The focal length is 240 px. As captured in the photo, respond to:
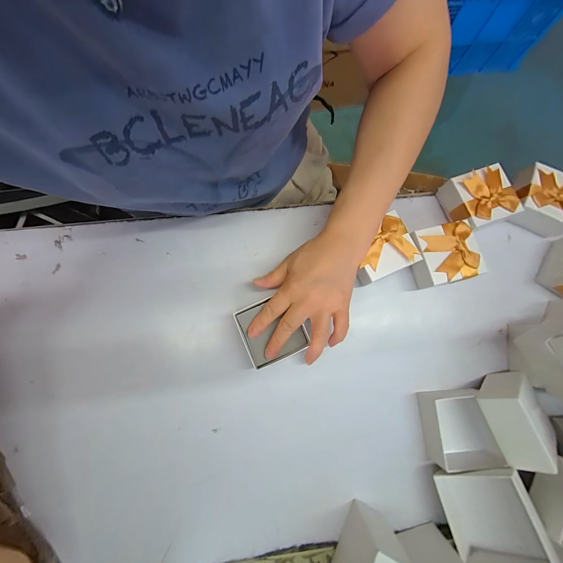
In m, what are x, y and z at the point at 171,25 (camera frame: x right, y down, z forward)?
(-0.062, -0.144, 0.138)

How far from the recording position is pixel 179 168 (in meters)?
0.21

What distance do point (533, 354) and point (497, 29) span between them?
1.91 m

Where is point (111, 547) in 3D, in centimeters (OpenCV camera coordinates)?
(-17.4, 27.2, 25.1)

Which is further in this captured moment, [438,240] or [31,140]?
[438,240]

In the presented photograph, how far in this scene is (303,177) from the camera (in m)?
0.42

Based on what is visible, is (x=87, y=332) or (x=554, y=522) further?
(x=87, y=332)

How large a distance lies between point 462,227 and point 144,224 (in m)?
0.40

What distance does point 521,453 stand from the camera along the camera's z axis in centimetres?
23.4

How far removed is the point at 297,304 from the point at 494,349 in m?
0.25

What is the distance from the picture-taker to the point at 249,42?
155 mm

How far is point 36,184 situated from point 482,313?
484 mm

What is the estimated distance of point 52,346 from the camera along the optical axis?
29.8 cm

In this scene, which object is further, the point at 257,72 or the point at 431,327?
the point at 431,327

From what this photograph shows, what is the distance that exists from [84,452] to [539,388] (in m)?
0.50

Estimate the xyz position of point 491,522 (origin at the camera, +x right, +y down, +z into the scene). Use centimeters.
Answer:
(20.1, 23.0, 23.4)

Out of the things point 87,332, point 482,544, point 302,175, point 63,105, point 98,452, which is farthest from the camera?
point 302,175

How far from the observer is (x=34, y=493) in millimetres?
257

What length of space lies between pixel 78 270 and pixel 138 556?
1.061 ft

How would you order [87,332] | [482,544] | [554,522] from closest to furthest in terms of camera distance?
[554,522] → [482,544] → [87,332]

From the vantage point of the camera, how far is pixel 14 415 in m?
0.28

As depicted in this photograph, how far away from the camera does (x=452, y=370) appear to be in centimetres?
29.4

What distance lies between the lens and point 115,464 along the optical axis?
27.8cm
